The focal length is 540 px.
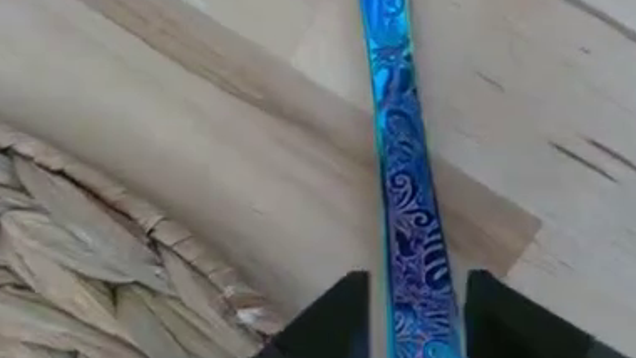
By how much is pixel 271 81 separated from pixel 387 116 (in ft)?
0.096

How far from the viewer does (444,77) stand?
120 mm

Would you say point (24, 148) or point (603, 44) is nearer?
point (603, 44)

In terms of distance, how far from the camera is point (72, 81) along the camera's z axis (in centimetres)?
14.3

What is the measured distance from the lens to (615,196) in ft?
0.373

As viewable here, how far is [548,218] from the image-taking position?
0.387ft

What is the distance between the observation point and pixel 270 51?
12.9 centimetres

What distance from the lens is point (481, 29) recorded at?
11.7 cm

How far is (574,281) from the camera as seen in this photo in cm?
11.8

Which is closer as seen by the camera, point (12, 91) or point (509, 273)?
point (509, 273)

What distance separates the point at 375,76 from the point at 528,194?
0.043m

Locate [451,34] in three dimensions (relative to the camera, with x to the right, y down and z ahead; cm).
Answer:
(2.9, -3.2, 11.8)

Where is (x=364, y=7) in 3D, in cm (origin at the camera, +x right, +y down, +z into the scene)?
(1.0, -3.7, 12.0)

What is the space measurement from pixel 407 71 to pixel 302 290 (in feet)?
0.192

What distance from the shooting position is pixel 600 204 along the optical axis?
115 mm

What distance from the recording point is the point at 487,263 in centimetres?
12.3

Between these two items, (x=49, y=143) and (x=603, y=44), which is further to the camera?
(x=49, y=143)

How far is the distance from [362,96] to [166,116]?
0.160 feet

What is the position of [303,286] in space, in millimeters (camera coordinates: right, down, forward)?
(-3, 27, 135)
